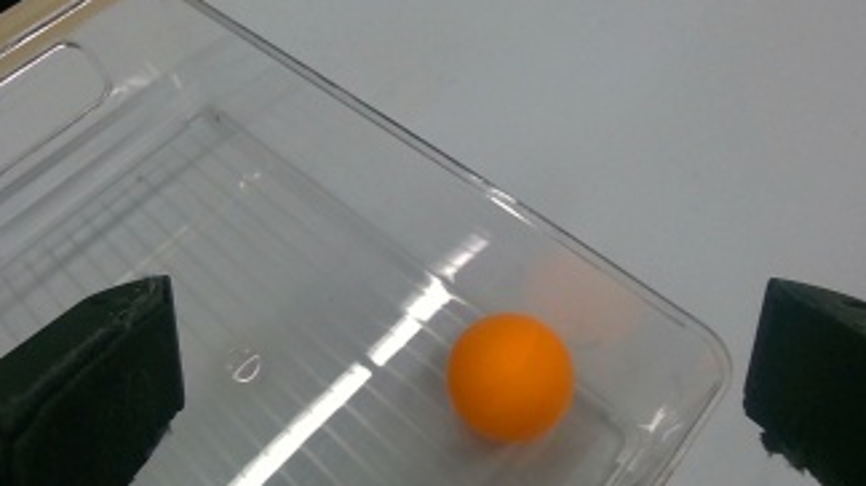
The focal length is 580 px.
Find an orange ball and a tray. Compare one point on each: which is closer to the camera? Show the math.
Orange ball: pixel (511, 361), depth ~ 17.2 cm
Tray: pixel (145, 150), depth ~ 29.3 cm
Compare the depths: 17.2 < 29.3
Closer: orange ball
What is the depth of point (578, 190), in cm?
25.3
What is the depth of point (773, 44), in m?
0.28
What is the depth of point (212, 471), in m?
0.21
